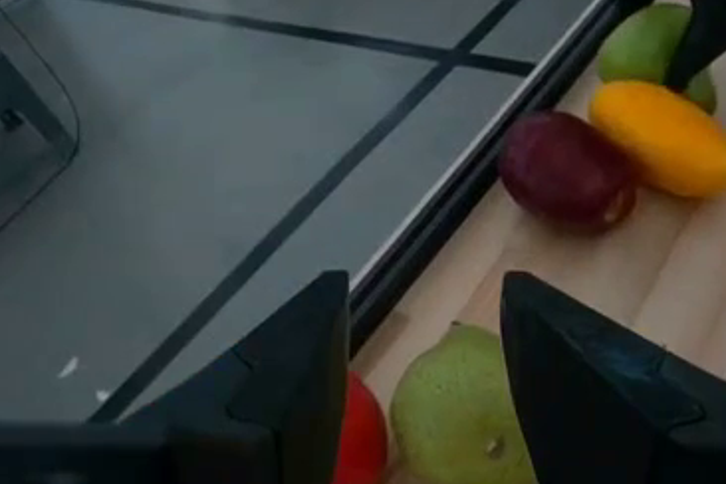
Question: A person stands across from the camera looking straight at it. To that person, is the green fruit @ <455, 419> on the right or left side of the dark red apple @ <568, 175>? Answer in JSON.
Answer: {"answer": "right"}

Question: Sorting the green fruit @ <455, 419> and the dark red apple by pixel row counted from the top, largest first, which ends up first in the list: the dark red apple or the green fruit @ <455, 419>? Answer in JSON.
Answer: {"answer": "the green fruit"}

Question: From the camera's view, which side of the dark red apple should you push, left or right, to slide it toward the green fruit @ <455, 419>? Answer in JSON.
Answer: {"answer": "right"}

